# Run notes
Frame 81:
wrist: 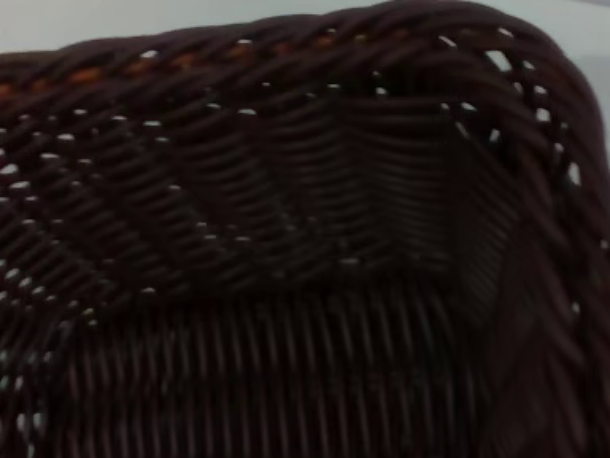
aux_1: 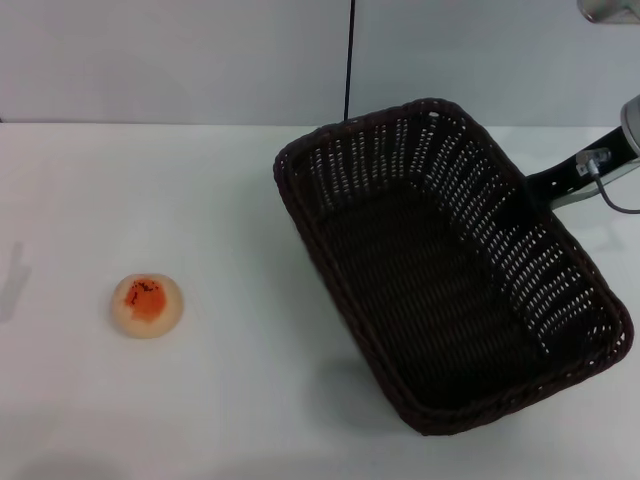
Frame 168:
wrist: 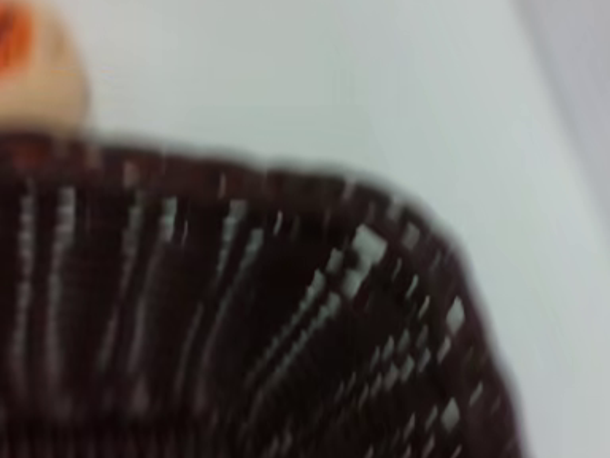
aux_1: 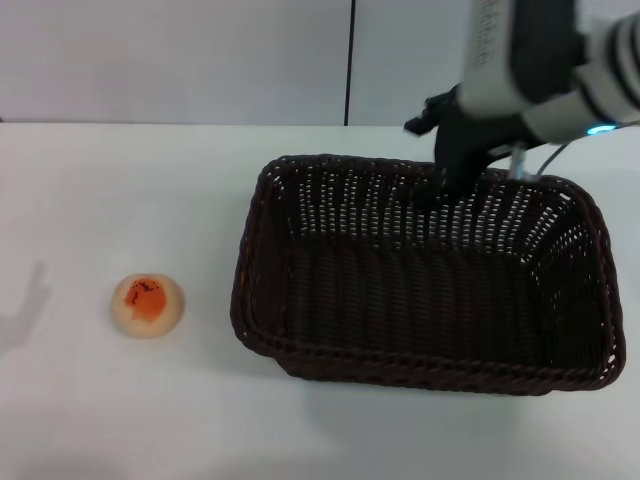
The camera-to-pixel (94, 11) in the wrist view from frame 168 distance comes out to 41.6 centimeters.
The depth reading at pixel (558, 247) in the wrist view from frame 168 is 40.1 centimeters.
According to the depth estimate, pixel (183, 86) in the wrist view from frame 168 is 40.5 centimeters from the camera.
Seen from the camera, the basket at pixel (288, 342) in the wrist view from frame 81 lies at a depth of 30.6 centimeters.
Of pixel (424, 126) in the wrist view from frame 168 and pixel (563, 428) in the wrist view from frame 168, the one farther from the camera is pixel (424, 126) in the wrist view from frame 168.
